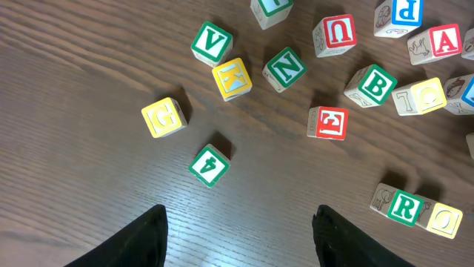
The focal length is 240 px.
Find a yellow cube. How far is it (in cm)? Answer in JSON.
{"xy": [231, 75], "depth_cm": 22.6}
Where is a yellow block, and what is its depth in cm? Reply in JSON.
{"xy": [426, 91], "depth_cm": 23.2}
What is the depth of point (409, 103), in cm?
23.9
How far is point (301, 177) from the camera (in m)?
0.261
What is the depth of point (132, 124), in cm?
25.5
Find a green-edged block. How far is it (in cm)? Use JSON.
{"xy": [209, 166], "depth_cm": 22.8}
